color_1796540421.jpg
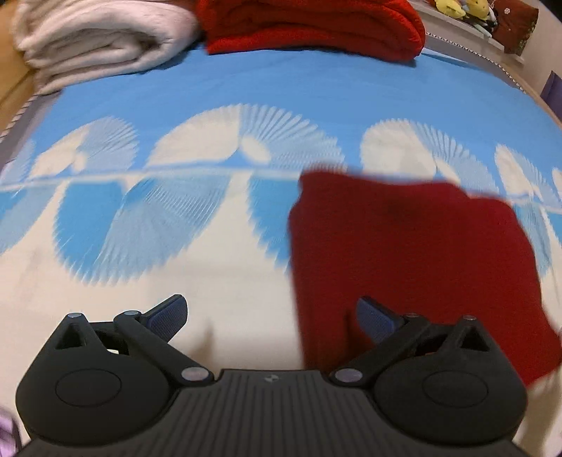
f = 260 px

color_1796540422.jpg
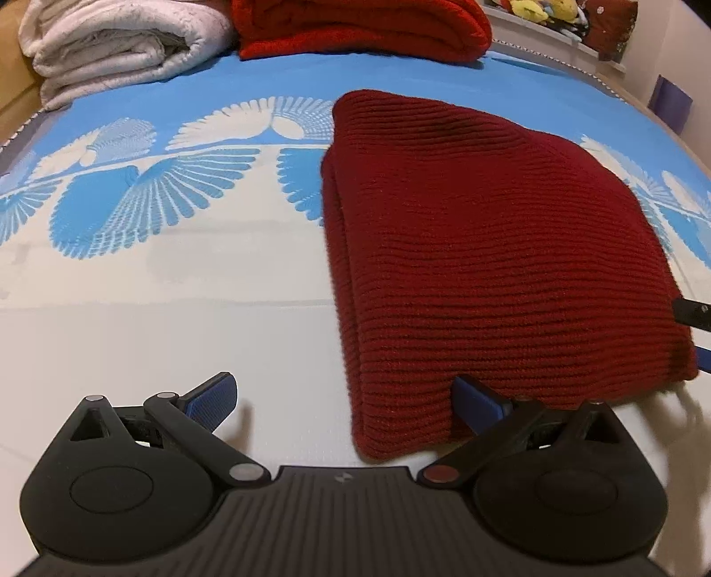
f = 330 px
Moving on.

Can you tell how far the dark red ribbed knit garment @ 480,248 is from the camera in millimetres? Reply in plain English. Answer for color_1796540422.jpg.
About 164 mm.
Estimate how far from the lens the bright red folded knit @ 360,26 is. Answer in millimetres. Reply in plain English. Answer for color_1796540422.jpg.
Looks like 525 mm.
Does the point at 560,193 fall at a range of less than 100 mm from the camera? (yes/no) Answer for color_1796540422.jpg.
no
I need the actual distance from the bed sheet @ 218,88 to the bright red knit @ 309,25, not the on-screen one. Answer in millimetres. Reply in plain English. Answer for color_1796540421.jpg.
~292 mm
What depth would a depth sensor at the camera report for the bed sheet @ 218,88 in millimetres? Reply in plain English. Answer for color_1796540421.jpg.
Somewhere near 431 mm.
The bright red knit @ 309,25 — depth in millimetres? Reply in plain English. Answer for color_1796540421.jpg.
468 mm.
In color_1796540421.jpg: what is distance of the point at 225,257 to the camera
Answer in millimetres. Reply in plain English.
270 mm or so.
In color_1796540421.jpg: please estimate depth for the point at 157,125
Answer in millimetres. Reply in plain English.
The depth is 377 mm.
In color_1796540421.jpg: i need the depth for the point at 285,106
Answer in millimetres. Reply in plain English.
The camera is 401 mm from the point at 285,106.
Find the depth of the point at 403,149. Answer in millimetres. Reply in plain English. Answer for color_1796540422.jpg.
It's about 213 mm away.
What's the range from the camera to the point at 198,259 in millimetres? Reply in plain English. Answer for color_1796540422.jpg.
The depth is 242 mm.
